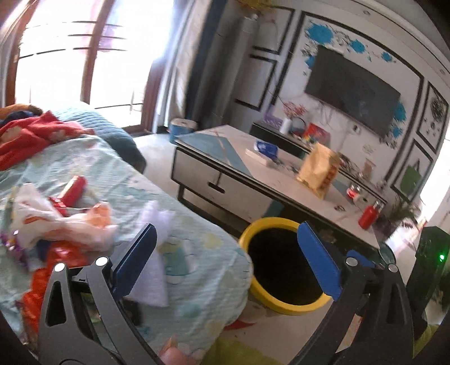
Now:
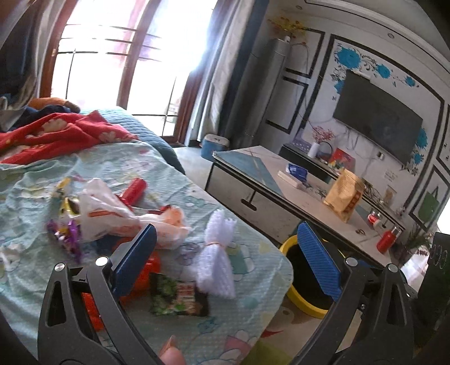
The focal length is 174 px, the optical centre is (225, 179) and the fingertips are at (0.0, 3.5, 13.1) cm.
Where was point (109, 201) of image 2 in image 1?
[39, 205]
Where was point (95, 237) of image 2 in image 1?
[31, 244]
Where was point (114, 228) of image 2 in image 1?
[44, 233]
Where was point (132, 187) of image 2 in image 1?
[71, 186]
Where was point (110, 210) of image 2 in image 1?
[37, 216]
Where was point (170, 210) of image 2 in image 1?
[97, 208]
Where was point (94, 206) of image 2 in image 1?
[24, 213]
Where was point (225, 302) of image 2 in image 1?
[159, 310]
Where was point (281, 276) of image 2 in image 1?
[233, 276]
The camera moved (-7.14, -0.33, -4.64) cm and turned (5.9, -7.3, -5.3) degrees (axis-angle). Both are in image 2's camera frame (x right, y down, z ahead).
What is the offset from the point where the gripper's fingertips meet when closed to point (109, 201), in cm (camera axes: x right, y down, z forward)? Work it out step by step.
In image 1: (39, 205)
Lens distortion: too large to triangulate
Depth ≈ 19.3 cm
Right of the camera ≈ -15.5 cm
Down from the camera ≈ 2.9 cm
Offset = (right, down, depth) - fingertips = (-15.5, 2.9, 19.3) - (0.0, 3.5, 13.1) = (-15.5, -0.6, 6.2) cm
Is that point where the fingertips would close? no
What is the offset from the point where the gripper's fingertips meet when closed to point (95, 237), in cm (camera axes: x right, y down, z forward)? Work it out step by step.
In image 1: (31, 244)
Lens distortion: too large to triangulate
Depth ≈ 16.3 cm
Right of the camera ≈ -16.3 cm
Down from the camera ≈ 7.4 cm
Offset = (right, down, depth) - fingertips = (-16.3, 7.4, 16.3) - (0.0, 3.5, 13.1) = (-16.3, 3.9, 3.2) cm
Is that point where the fingertips would close? no
